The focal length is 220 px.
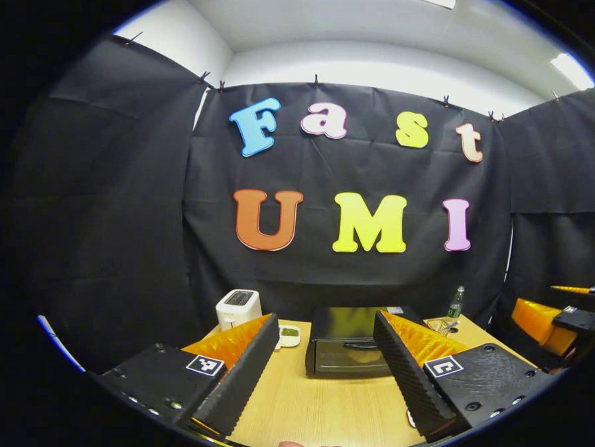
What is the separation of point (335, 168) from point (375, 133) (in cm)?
29.4

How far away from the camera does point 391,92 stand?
0.890 metres

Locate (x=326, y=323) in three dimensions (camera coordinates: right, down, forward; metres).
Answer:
(0.066, 0.300, 0.502)

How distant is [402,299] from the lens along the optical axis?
2.682 ft

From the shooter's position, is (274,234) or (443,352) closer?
(443,352)

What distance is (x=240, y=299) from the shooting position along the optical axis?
0.702 meters

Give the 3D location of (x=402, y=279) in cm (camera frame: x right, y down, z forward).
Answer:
(45.6, 28.8, 82.4)

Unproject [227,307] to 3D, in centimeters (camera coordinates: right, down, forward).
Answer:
(-24.1, 30.6, 62.2)

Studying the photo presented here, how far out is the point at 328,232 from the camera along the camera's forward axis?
893mm

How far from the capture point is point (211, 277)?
92.5 centimetres

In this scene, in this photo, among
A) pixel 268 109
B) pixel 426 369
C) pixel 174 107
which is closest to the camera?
pixel 426 369

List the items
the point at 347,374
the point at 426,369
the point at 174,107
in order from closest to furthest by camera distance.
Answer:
the point at 426,369, the point at 347,374, the point at 174,107

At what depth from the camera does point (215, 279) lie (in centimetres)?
92.3

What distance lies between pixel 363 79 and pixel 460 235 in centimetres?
112.0

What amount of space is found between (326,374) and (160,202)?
90.6 centimetres

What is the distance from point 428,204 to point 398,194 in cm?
15.7

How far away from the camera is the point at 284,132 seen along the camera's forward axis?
93.4cm

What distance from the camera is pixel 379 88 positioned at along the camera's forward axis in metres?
0.908

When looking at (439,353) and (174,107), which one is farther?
(174,107)

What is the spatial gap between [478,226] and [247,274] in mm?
1143

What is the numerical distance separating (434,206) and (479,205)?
0.274 metres
